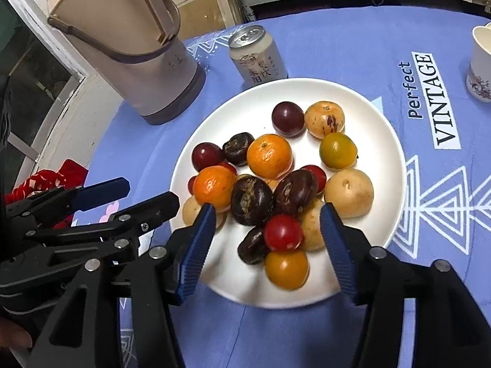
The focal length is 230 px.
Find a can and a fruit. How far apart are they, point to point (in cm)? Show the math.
Can: pixel (255, 55), depth ≈ 27.5 cm
Fruit: pixel (349, 189), depth ≈ 18.1 cm
Offset across the image ≈ 17.4 cm
Depth offset = 27.5 - 18.1 = 9.4 cm
Straight-line distance = √(offset across the image² + depth offset²) = √(17.4² + 9.4²) = 19.8 cm
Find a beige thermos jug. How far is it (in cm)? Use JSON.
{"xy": [104, 0], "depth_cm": 20.6}
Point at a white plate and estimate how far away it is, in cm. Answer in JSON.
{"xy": [244, 284], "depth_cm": 19.2}
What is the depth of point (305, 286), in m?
0.173
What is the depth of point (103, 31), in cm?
22.6
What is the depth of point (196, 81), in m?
0.394
